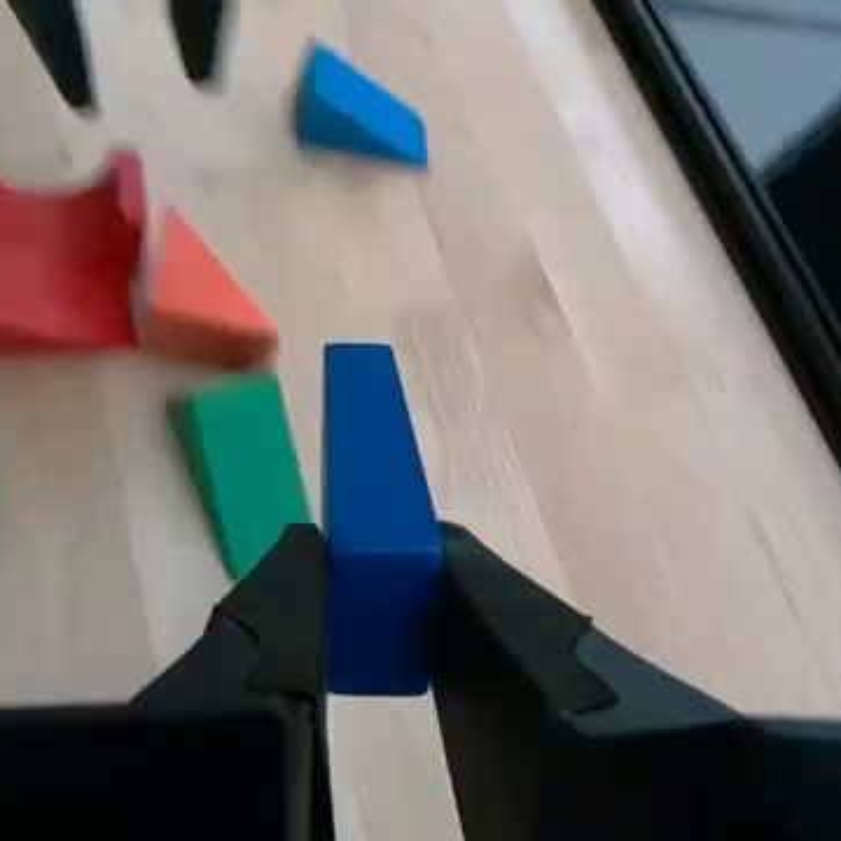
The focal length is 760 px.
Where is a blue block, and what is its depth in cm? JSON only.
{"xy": [374, 526], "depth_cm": 9.4}
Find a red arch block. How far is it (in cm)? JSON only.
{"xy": [31, 260], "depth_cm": 23.3}
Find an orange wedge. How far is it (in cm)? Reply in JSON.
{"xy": [204, 300], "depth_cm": 22.8}
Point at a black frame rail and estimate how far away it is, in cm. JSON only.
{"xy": [783, 281], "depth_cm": 34.0}
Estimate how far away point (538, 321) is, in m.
0.307
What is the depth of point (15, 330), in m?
0.219
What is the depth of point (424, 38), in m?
0.363
